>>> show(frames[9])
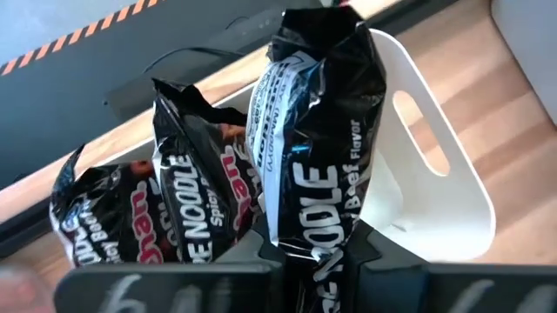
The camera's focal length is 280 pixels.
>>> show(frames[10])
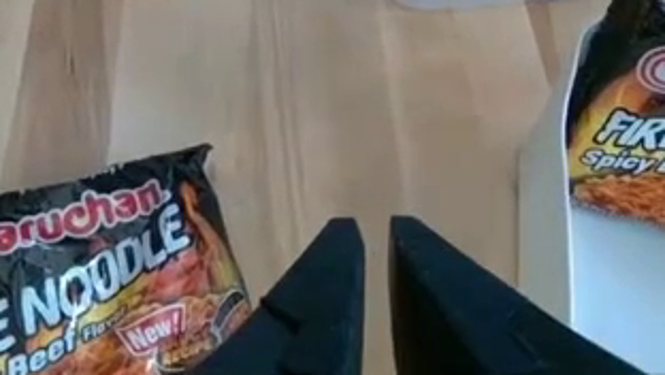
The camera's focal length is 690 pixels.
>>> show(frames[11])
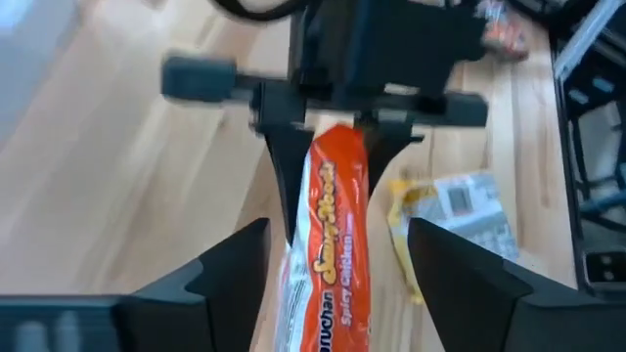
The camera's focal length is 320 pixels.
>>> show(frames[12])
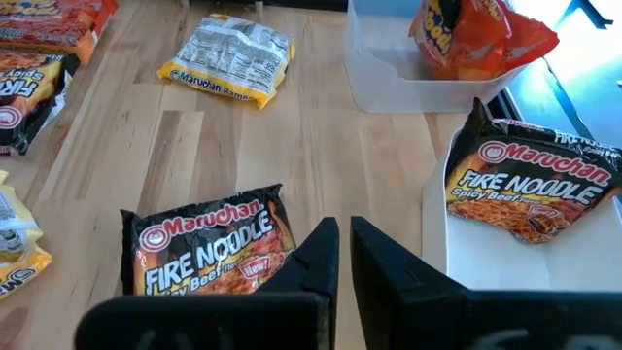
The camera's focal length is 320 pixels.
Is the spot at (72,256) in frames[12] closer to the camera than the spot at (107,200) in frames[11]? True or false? false
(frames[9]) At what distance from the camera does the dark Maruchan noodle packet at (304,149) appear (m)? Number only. 0.060
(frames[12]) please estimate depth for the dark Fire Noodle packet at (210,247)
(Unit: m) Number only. 0.251
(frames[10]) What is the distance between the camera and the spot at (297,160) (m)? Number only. 0.324
